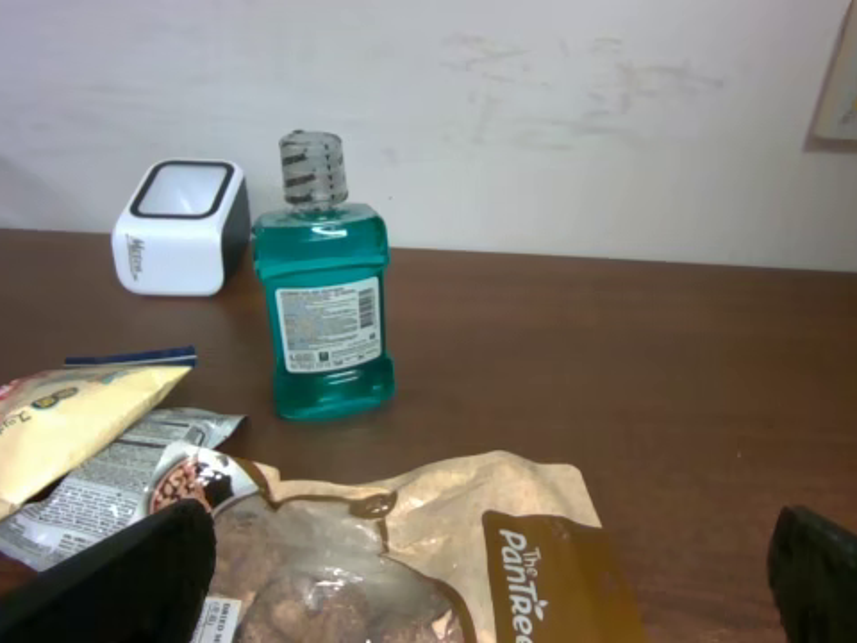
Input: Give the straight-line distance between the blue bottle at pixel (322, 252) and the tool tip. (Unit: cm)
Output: Approximately 25.2 centimeters.
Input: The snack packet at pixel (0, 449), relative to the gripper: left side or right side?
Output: I'm going with left.
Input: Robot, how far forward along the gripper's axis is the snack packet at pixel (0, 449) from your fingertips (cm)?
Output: 14.1 centimeters.
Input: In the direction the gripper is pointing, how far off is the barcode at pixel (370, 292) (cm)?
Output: 24.8 centimeters along the approach axis.
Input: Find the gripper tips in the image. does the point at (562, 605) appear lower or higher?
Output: In the image, the point at (562, 605) appears lower than the gripper tips.
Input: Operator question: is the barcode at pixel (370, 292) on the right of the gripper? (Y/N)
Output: N
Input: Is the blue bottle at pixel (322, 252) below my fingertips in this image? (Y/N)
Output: N.
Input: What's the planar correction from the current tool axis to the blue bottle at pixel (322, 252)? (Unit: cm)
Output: The sideways and vertical offset from the gripper's axis to the blue bottle at pixel (322, 252) is 9.3 centimeters to the left and 2.7 centimeters down.
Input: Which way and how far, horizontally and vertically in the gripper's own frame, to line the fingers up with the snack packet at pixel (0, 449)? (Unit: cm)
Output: Move 22.5 centimeters to the left and 9.2 centimeters down.
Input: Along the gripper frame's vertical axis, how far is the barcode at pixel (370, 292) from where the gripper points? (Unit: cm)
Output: For the arm to point straight at the barcode at pixel (370, 292), its up/down shift in the end effector's frame is 5.7 centimeters down.
